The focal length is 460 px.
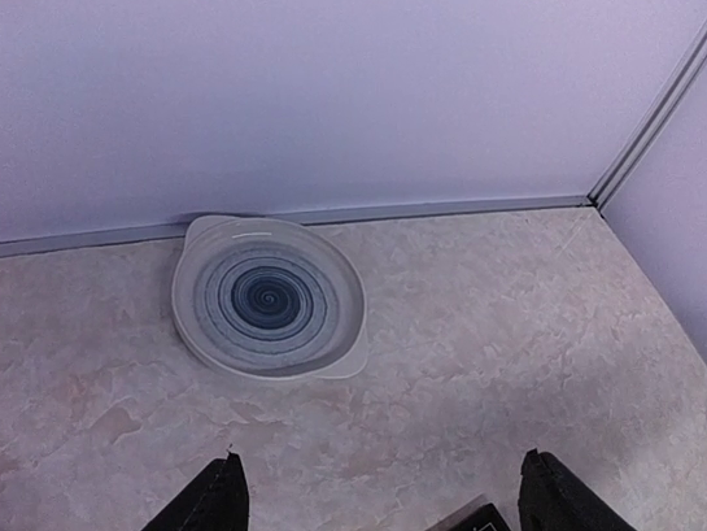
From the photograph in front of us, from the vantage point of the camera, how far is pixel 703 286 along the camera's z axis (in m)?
0.628

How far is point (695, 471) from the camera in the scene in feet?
1.404

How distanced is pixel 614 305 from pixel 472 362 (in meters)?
0.284

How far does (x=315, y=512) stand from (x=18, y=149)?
41.3 cm

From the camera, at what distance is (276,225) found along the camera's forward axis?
48.3cm

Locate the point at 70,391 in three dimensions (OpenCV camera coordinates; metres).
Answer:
(-0.240, 0.107, 0.328)

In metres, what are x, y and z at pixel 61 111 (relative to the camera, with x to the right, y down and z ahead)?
(-0.262, -0.134, 0.336)

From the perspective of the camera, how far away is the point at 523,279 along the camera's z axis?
569mm

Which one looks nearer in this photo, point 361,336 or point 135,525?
point 135,525

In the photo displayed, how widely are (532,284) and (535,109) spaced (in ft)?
0.774

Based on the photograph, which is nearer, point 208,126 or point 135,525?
point 135,525

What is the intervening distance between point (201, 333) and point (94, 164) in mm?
198

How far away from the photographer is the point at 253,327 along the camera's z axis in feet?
1.350

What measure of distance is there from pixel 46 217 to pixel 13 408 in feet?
0.683

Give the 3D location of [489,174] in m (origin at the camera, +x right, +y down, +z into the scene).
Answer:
(0.198, -0.132, 0.639)

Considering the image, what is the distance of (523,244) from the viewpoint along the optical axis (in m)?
0.614

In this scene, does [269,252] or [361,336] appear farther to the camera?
[269,252]

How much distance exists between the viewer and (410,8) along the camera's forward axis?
0.387 m

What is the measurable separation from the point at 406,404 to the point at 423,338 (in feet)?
0.263

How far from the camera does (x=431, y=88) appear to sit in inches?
18.76

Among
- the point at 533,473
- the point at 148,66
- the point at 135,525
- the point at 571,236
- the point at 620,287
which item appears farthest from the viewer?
the point at 571,236

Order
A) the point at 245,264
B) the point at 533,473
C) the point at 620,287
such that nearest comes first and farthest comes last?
the point at 533,473, the point at 245,264, the point at 620,287

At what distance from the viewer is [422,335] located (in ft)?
1.534
